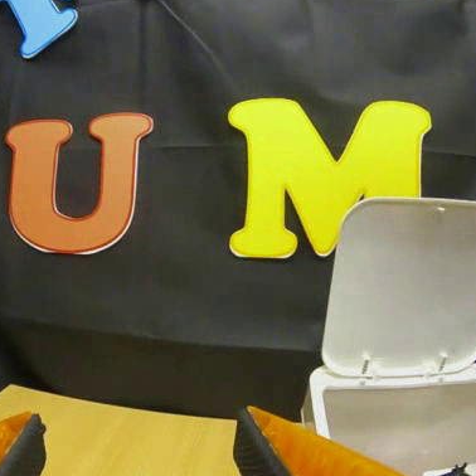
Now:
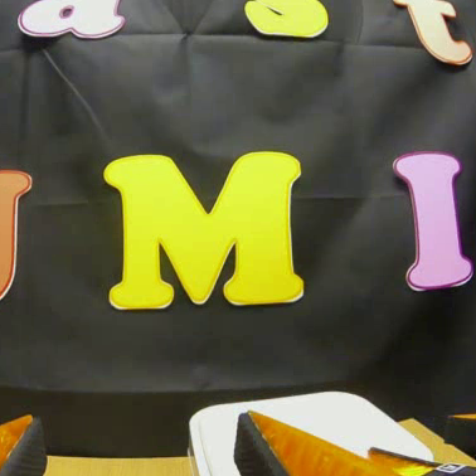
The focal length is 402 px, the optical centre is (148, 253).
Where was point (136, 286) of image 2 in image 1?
[259, 233]
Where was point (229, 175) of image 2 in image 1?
[359, 123]
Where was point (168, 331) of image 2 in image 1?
[289, 282]
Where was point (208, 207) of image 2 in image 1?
[336, 154]
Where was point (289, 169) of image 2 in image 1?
[419, 120]
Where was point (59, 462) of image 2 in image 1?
[157, 419]
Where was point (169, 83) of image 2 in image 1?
[291, 30]
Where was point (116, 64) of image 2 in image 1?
[235, 10]
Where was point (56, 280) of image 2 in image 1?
[175, 223]
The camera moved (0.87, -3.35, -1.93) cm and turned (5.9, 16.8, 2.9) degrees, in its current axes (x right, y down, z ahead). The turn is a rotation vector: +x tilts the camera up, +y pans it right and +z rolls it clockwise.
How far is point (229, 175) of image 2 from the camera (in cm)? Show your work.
Match in image 1: (359, 123)
Lens distortion: too large to triangulate
Depth by eye ≈ 65.9 cm
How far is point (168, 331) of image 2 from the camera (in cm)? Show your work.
Match in image 1: (289, 282)
Lens distortion: too large to triangulate
Depth by eye ≈ 65.4 cm
